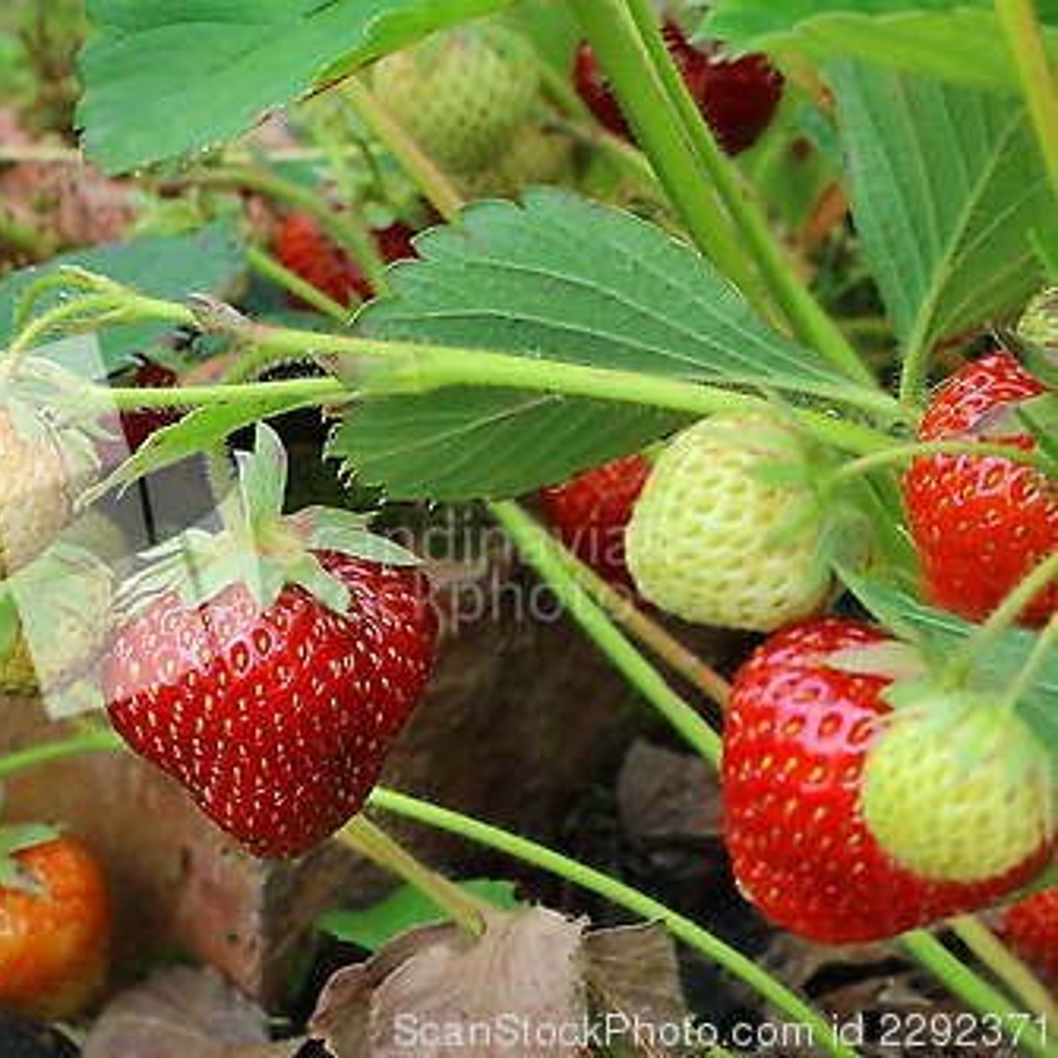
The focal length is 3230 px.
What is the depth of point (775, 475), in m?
0.31
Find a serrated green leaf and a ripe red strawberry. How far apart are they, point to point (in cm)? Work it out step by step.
Serrated green leaf: pixel (557, 317), depth ≈ 34.0 cm
Ripe red strawberry: pixel (273, 664), depth ≈ 34.7 cm
Offset in the image plane ≈ 4.7 cm
Depth offset = 34.7 − 34.0 = 0.7 cm
Straight-line distance = √(offset in the image plane² + depth offset²) = √(4.7² + 0.7²) = 4.8 cm
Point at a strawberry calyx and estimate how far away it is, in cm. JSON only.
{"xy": [260, 544], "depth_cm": 35.4}
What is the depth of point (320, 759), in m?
0.35
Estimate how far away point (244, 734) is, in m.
0.35
